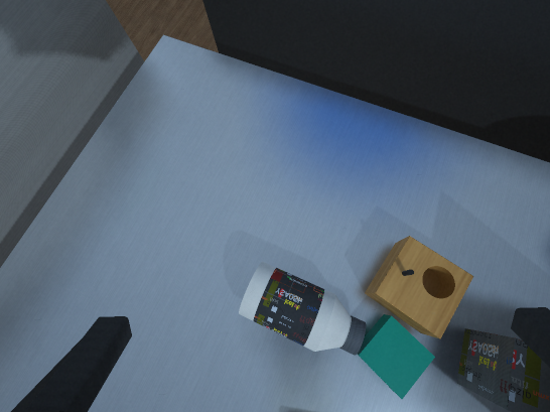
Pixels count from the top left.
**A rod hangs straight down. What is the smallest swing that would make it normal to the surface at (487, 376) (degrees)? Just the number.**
90

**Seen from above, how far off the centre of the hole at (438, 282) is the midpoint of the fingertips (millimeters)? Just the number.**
125

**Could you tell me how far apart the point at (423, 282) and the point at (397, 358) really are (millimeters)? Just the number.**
76

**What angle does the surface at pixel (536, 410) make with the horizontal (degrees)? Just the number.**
0

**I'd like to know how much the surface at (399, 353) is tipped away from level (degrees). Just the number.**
0

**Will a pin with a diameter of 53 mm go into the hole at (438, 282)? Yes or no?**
No.

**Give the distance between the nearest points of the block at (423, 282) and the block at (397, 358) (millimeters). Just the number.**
6

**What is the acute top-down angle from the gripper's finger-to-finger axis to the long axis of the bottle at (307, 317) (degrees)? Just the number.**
25

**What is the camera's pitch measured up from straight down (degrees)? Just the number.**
17

